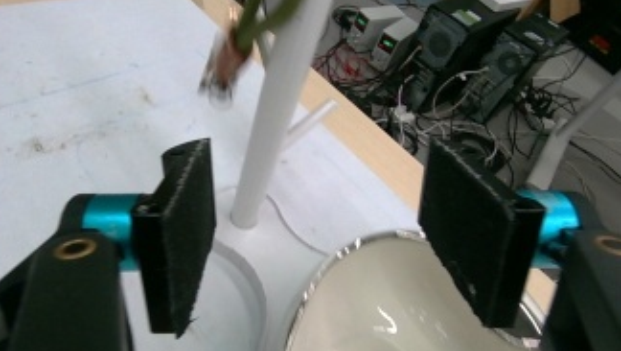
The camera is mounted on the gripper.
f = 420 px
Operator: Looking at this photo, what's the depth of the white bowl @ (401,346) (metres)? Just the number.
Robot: 0.25
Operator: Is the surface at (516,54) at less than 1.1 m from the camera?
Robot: No.
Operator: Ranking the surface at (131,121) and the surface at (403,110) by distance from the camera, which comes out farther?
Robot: surface at (403,110)
